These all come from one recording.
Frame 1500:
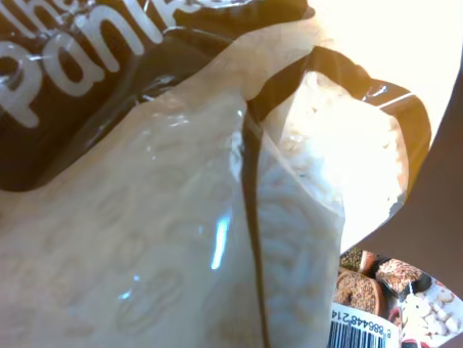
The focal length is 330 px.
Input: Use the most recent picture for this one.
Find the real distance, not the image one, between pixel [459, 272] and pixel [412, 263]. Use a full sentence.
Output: The real-world distance between pixel [459, 272] and pixel [412, 263] is approximately 4.9 cm.
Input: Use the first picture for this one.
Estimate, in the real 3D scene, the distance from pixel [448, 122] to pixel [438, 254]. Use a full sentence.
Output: The distance from pixel [448, 122] to pixel [438, 254] is 17.7 cm.
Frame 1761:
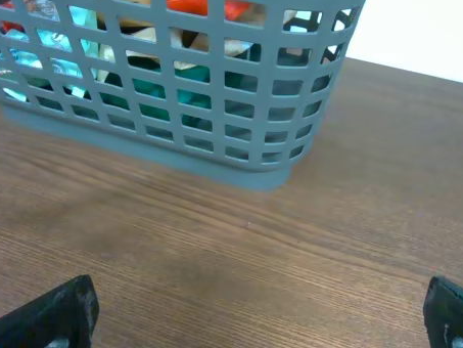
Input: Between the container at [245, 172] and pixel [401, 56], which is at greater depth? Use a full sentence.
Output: Of the container at [245, 172] and pixel [401, 56], the more remote from the camera is pixel [401, 56].
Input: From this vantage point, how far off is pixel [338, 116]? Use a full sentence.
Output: In this image, the depth of pixel [338, 116] is roughly 42.4 cm.
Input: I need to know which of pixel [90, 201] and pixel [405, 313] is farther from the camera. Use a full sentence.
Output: Seen from the camera, of pixel [90, 201] and pixel [405, 313] the further one is pixel [90, 201].
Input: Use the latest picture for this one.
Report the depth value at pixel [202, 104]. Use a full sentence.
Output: The scene depth at pixel [202, 104] is 25.9 cm.
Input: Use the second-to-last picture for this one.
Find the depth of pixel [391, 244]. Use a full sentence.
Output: Seen from the camera, pixel [391, 244] lies at a depth of 38.7 cm.
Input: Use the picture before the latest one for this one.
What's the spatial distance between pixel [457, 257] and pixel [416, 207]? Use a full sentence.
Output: The segment joining pixel [457, 257] and pixel [416, 207] has a length of 7.1 cm.
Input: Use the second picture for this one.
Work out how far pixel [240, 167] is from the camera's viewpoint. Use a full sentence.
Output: The distance between the camera and pixel [240, 167] comes out to 28.9 cm.
